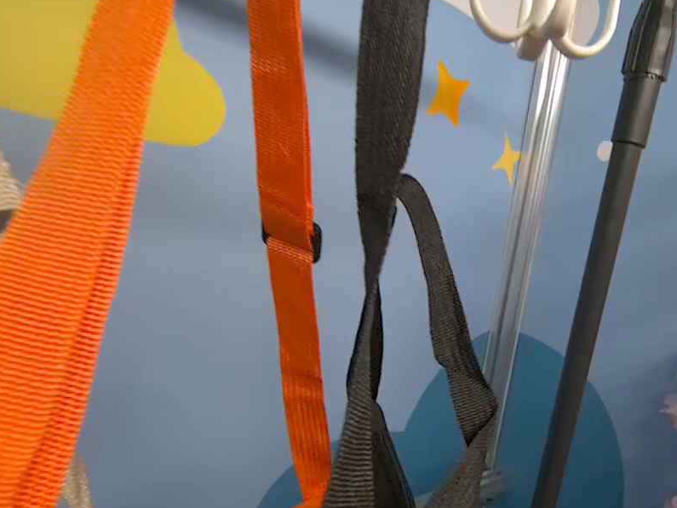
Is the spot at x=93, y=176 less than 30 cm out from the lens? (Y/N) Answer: Y
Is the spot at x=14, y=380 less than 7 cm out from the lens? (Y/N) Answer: N
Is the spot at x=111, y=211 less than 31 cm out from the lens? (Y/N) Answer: Y
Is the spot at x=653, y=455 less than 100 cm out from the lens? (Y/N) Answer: Y
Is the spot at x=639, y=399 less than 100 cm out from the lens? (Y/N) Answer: Y
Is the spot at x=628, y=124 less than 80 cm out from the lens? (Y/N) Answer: Y
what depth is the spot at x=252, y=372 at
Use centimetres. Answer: around 62.9 cm
